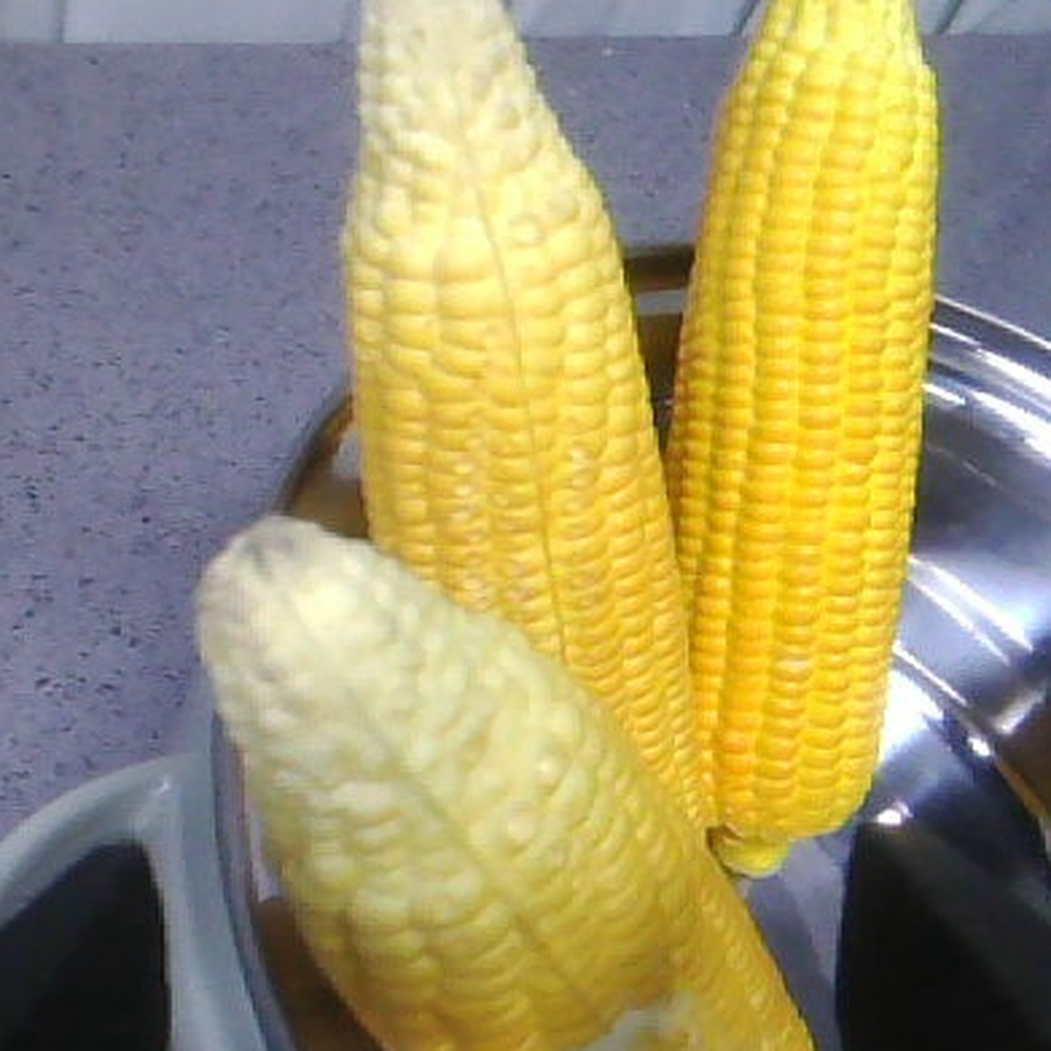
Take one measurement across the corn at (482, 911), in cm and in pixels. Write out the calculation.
Real size ≈ 4.4 cm
Edges: (352, 1010), (655, 781)
Apparent size = sqrt((655 - 352)^2 + (1010 - 781)^2) = 380 px
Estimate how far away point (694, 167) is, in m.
0.543
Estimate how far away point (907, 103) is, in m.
0.222
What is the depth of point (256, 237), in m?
0.443
